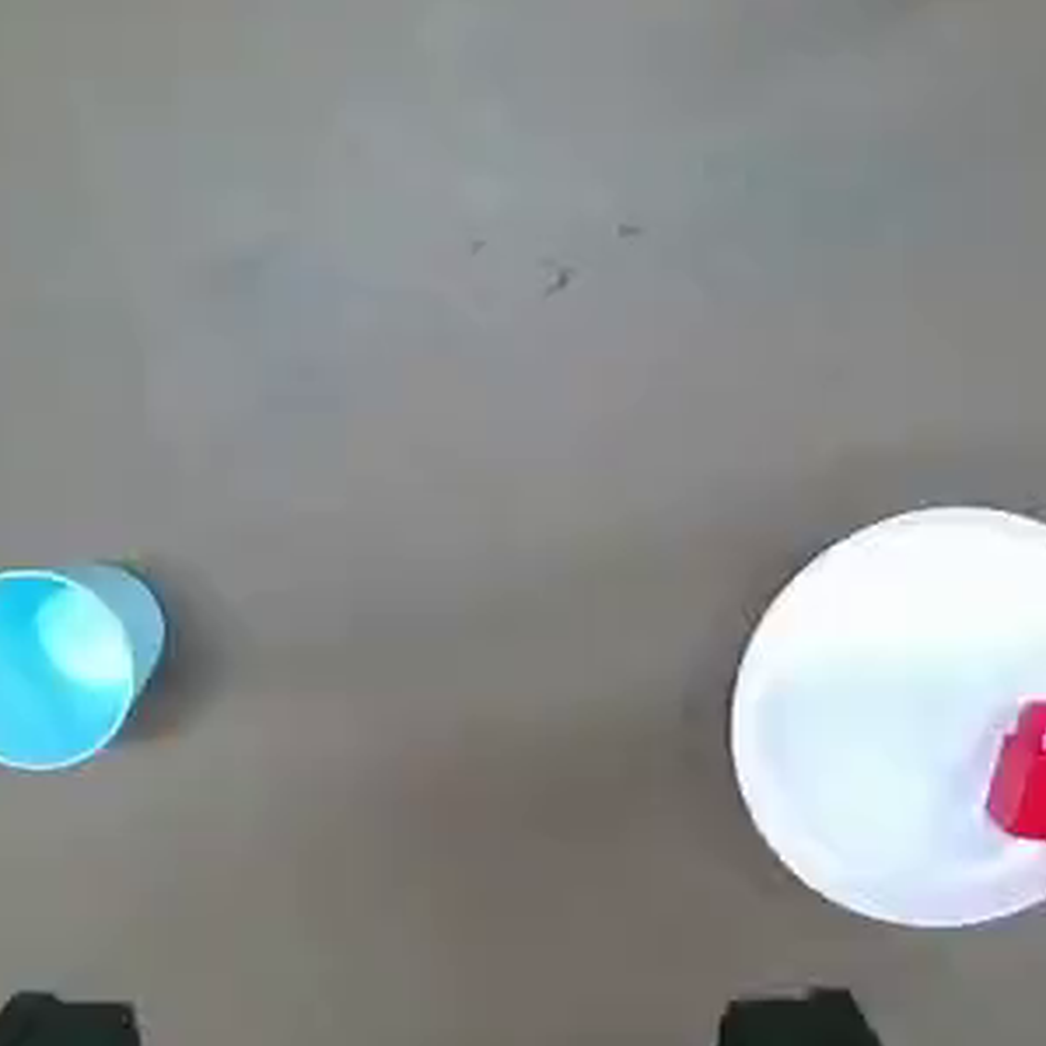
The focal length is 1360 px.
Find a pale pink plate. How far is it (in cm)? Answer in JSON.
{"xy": [865, 722], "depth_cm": 58.4}
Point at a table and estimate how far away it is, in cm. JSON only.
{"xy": [449, 372], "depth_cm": 56.4}
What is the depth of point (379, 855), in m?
0.60
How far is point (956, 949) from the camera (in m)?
0.61
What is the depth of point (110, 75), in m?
0.54
